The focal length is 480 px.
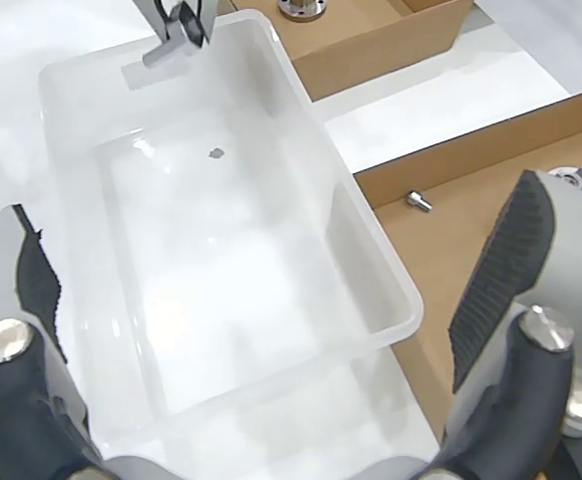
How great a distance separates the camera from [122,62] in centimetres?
39.4

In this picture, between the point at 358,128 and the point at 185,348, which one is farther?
the point at 358,128

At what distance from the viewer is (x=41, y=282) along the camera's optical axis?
0.100 metres

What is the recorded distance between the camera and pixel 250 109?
1.496 ft

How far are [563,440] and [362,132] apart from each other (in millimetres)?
399

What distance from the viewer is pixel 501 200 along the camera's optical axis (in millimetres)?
430

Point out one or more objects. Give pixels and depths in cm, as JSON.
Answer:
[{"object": "metal flange", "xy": [304, 1], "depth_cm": 49.8}, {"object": "shaft", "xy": [160, 52], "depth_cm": 30.2}]

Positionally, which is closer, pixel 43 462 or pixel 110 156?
pixel 43 462

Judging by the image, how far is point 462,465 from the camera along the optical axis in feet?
0.227

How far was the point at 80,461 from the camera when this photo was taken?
0.070 meters

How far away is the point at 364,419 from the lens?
363 millimetres

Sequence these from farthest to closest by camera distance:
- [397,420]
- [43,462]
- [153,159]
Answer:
[153,159] → [397,420] → [43,462]

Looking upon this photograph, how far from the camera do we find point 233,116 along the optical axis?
45.3 centimetres

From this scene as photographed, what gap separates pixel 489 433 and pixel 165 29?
0.969ft

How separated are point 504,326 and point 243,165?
36.8cm

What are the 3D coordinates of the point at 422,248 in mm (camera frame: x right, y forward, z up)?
(109, 415, -11)

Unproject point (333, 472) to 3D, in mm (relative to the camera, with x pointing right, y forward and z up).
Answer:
(27, 350, -156)

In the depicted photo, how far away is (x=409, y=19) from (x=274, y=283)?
10.92 inches
